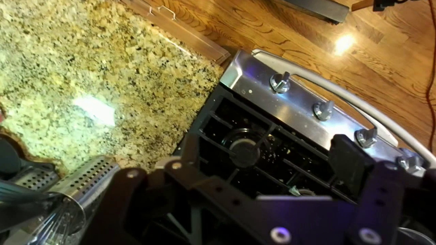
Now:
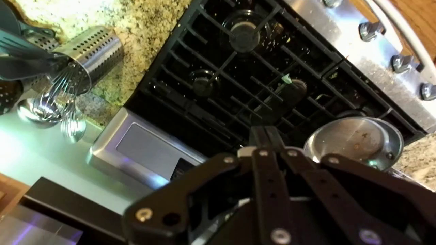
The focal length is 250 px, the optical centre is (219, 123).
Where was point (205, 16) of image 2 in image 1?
[205, 138]
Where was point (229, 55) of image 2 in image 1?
[232, 172]
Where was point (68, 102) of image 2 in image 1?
[58, 244]
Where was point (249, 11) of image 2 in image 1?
[246, 129]
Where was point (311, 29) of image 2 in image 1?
[309, 141]
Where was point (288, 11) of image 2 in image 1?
[284, 127]
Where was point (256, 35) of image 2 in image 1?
[256, 151]
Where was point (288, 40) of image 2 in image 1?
[288, 151]
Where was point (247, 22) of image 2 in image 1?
[245, 139]
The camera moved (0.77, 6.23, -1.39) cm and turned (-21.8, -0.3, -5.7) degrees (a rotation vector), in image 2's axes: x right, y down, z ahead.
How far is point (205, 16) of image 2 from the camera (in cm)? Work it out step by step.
Same point in image 1: (205, 138)
Lens distortion: small
Without the rotation = (205, 138) rotated by (21.8, 0.3, 5.7) degrees = (209, 39)
Disparity in y = 39 - 16 = 23 px
Pixels from centre = 39 - 123 = -84 px
Depth = (focal length · move down - pixels from centre · move ahead) / disparity = (250 · 6.23 - (-84) · (-1.39)) / 23 = (1557.5 - 116.76) / 23 = 1440.74 / 23 = 62.6 cm
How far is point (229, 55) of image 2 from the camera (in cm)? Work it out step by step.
Same point in image 1: (232, 172)
Lens distortion: small
Without the rotation = (232, 172) rotated by (21.8, 0.3, 5.7) degrees = (233, 77)
Disparity in y = 77 - 55 = 22 px
Pixels from centre = 77 - 123 = -46 px
Depth = (focal length · move down - pixels from centre · move ahead) / disparity = (250 · 6.23 - (-46) · (-1.39)) / 22 = (1557.5 - 63.94) / 22 = 1493.56 / 22 = 67.9 cm
